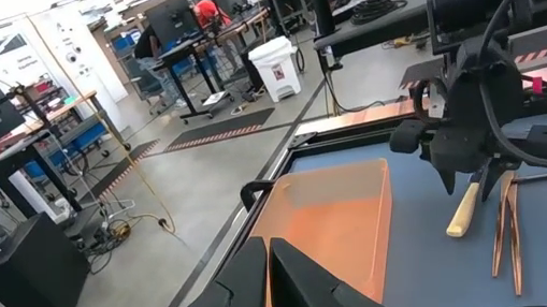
approach-axis distance from the jaw tips to the pale yellow handle (inches) = 11.6
the pale yellow handle L/R of the jaws = right
